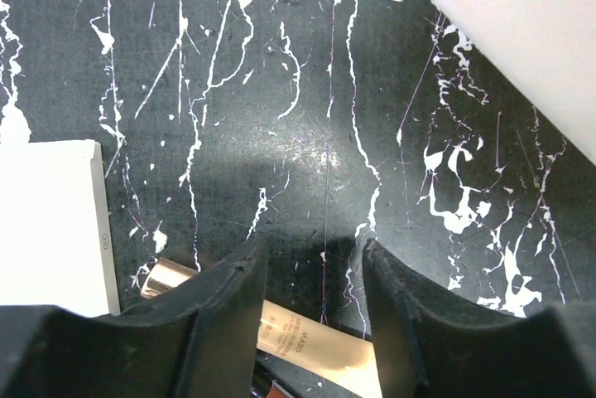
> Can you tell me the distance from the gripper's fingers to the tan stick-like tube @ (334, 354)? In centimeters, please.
about 4.6 cm
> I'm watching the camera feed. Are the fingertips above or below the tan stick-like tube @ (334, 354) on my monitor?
above
